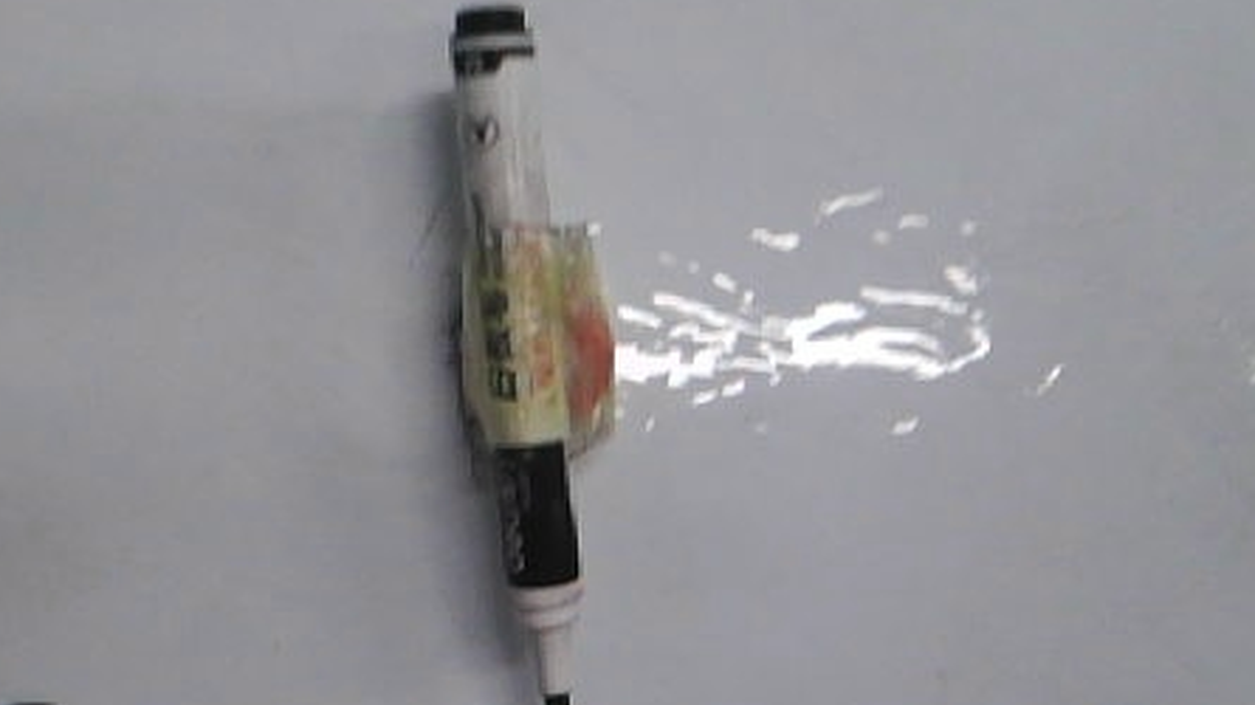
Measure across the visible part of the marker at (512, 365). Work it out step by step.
Real size ~ 1.9 cm
Endpoints: (463, 370), (558, 361)
Size in pixels = sqrt((558 - 463)**2 + (370 - 361)**2) = 95 px
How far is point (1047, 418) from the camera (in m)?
0.288
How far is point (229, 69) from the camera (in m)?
0.264
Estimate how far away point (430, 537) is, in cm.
27.7
